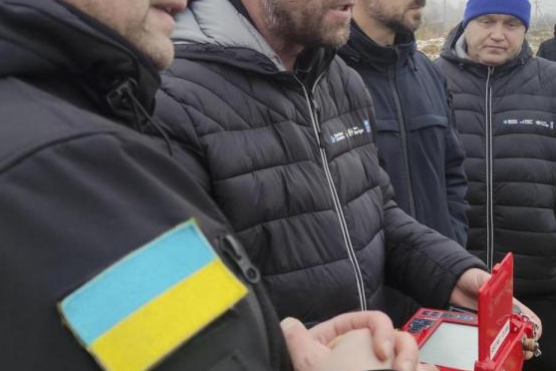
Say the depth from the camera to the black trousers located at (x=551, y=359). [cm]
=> 200.7 cm.
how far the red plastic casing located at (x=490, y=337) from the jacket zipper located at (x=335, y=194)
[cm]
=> 36.2 cm.
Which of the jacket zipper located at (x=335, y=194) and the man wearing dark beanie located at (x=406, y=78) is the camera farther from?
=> The man wearing dark beanie.
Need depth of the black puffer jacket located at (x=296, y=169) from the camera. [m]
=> 1.236 m.
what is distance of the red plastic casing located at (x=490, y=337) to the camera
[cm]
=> 104.9 cm.
